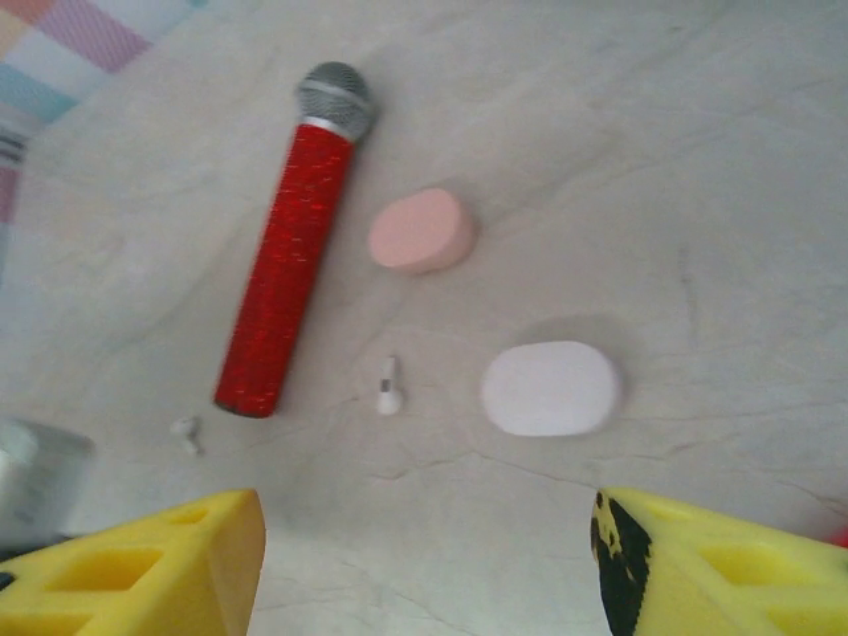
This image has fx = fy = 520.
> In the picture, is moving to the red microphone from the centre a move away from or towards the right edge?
away from
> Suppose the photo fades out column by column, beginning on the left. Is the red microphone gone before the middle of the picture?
yes
